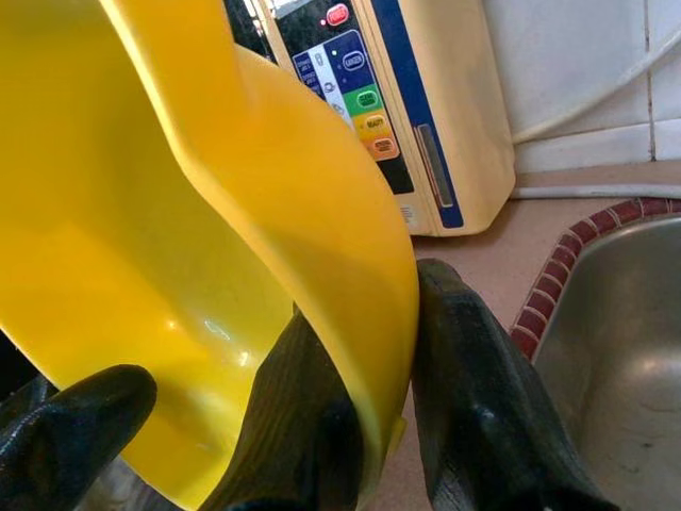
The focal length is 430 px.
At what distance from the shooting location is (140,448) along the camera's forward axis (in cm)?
14.0

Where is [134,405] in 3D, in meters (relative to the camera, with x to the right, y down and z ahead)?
(-0.061, 0.046, 0.126)

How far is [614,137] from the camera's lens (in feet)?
1.27

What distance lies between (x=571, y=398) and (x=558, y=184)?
203 mm

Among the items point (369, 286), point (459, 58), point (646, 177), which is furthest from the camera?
point (646, 177)

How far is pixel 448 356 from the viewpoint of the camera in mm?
63

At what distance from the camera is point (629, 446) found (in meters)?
0.32

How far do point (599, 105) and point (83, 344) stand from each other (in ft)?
1.41

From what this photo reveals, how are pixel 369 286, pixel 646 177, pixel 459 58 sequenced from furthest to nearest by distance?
pixel 646 177 → pixel 459 58 → pixel 369 286

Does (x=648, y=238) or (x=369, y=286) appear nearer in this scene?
(x=369, y=286)

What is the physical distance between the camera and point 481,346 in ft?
0.20

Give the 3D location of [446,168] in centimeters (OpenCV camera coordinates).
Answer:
(8.1, -6.1, 32.3)

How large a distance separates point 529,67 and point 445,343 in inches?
16.34

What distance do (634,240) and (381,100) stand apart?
21.9cm

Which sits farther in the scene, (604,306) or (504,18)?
(504,18)

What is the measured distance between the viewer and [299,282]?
2.15 inches

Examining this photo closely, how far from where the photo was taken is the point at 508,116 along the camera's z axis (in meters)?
0.43

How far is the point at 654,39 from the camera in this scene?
337 millimetres

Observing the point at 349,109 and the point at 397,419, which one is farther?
the point at 349,109

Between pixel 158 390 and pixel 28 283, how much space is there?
0.05m

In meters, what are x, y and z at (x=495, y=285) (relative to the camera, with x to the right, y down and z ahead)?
(0.115, 0.027, 0.314)

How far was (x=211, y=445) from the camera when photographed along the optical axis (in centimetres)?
14.7

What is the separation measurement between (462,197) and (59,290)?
275 mm
